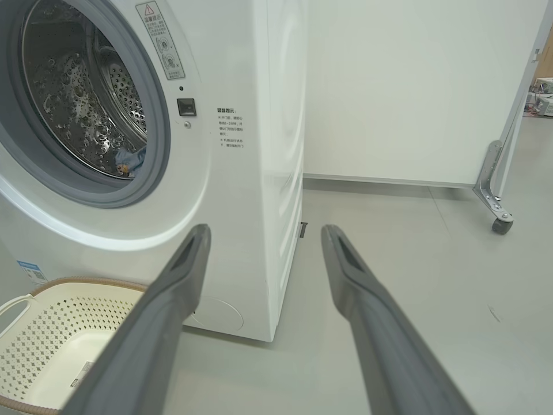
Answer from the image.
Compared with the point at <130, 368>, is the point at <510, 378> farther from the camera? True or false? Answer: True.
Measure the point at <239, 103> to the point at <244, 178>, straight line. In mm, please. Tell me briefly. Answer: Roughly 89 mm in a straight line.
Is it the point at <239, 103> or the point at <481, 234> that's closer to the camera? Tell me briefly. Answer: The nearer one is the point at <239, 103>.
Is it the point at <277, 182> or the point at <244, 178> that's closer to the camera? Tell me briefly. Answer: Pretty sure it's the point at <244, 178>.
Could you estimate how far the point at <201, 371> is from the camera in mm? Tell me briefly. Answer: The camera is 511 mm from the point at <201, 371>.
how far is it the point at <510, 378> to the point at <201, 371>
In mm, please. Tell me briefly. Answer: That's roughly 568 mm.
